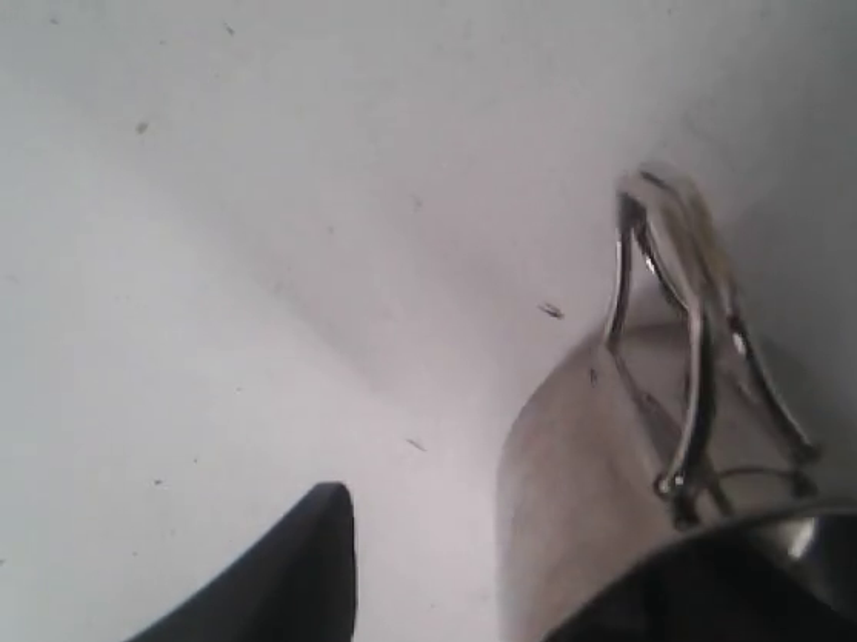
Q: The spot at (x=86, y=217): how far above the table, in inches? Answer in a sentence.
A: Its height is 0.0 inches.
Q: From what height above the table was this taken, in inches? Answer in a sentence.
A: The camera is at 6.0 inches.
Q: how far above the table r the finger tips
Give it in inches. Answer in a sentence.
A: The tips are 1.8 inches up.
